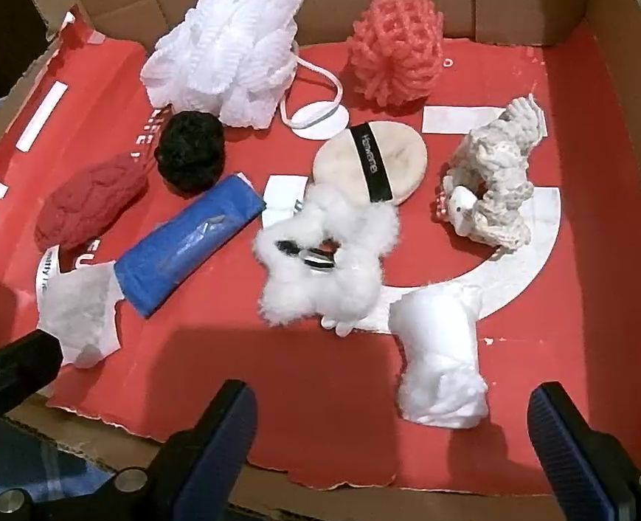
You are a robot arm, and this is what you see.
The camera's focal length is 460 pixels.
Out of the knitted scrunchie at [496, 194] and the black pompom at [189, 151], closest to the camera is the knitted scrunchie.
Seen from the camera, the beige puff at [370, 161] lies at a depth of 8.0 inches.
Between the red plush bunny at [90, 205] and point [189, 499], the lens is nearest to point [189, 499].
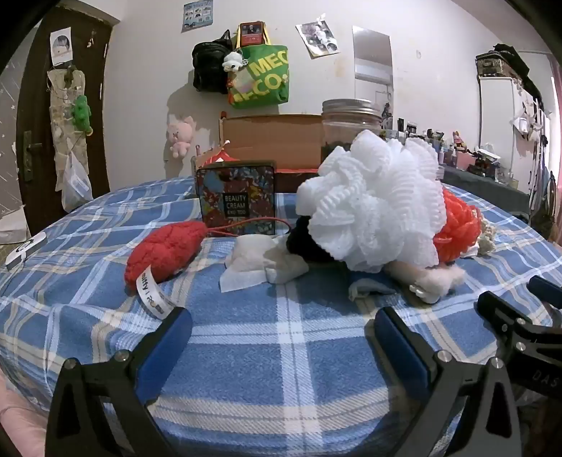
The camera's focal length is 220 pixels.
Out of the blue plaid cloth at [282, 355] and the patterned Beauty Cream tin at [236, 197], closest to the camera is the blue plaid cloth.
Seen from the camera, the large metal-lidded jar at [351, 122] lies at a depth of 6.5 inches.
Between point [177, 71] and point [241, 203], the lens is nearest to point [241, 203].
